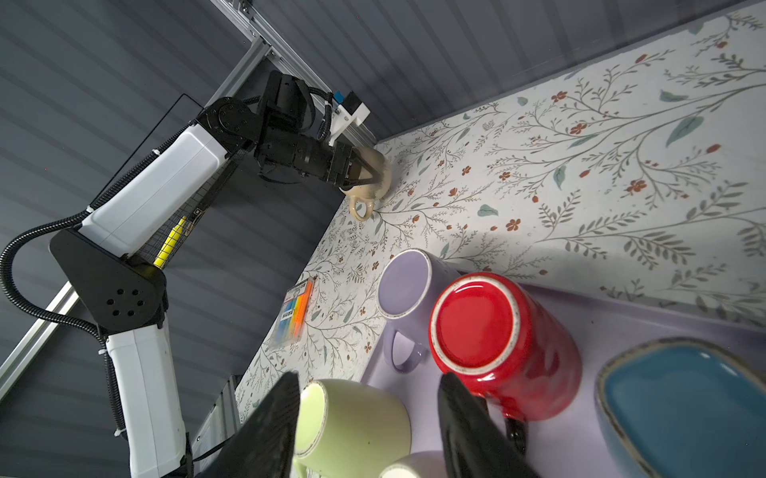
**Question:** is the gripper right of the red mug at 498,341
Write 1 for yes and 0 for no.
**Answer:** 0

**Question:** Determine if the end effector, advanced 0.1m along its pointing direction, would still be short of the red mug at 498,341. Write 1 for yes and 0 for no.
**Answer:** 0

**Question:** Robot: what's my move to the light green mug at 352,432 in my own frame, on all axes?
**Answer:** Left 0.013m, down 0.168m, forward 0.076m.

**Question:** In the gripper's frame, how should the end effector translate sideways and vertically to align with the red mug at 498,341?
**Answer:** Right 0.087m, down 0.052m.

